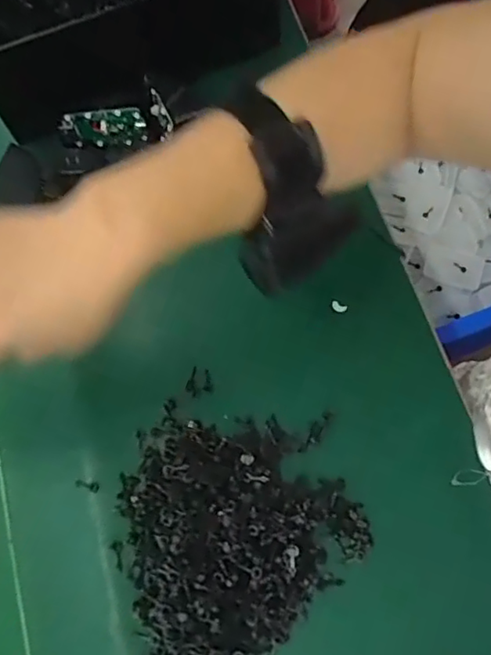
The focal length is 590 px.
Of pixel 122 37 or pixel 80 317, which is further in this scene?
pixel 122 37

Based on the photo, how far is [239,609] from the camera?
0.341 metres

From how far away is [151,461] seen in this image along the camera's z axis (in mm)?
388

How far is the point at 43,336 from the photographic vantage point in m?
0.293

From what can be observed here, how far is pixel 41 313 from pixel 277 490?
0.177 meters

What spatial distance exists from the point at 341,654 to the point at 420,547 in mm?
90

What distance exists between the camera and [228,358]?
0.476m

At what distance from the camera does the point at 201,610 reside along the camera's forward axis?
1.127 feet

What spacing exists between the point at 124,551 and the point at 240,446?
0.300 feet

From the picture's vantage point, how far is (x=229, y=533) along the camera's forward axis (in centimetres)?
35.5

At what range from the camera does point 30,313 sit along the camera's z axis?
0.291 meters

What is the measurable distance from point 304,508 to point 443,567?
0.412 feet

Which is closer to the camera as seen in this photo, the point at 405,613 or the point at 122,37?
the point at 405,613

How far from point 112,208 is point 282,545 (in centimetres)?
21.6

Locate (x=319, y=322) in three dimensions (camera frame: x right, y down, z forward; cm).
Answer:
(6.1, -0.3, 46.7)

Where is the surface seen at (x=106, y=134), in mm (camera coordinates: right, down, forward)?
(-102, -144, 458)

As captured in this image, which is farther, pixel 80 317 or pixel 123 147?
pixel 123 147

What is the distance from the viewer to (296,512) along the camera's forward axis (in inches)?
14.36

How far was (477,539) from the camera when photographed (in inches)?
16.17

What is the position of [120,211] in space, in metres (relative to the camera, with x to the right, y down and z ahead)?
(-0.056, -0.052, 0.279)

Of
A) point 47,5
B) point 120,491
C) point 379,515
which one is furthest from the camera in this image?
point 47,5

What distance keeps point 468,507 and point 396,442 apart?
70mm

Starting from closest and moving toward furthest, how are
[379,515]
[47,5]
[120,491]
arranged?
[120,491]
[379,515]
[47,5]
